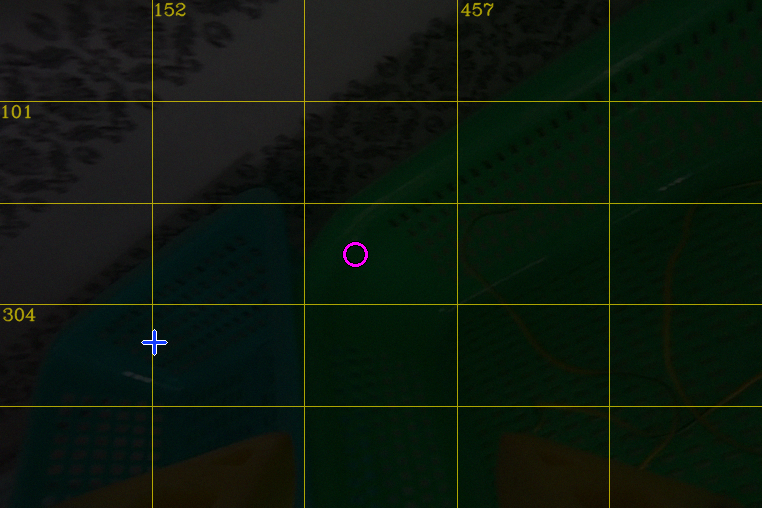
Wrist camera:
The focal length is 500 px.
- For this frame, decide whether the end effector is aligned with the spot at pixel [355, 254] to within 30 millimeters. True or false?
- False.
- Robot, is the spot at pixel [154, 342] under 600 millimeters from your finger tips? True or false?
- True.
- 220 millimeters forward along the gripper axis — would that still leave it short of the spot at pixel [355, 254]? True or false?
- False.
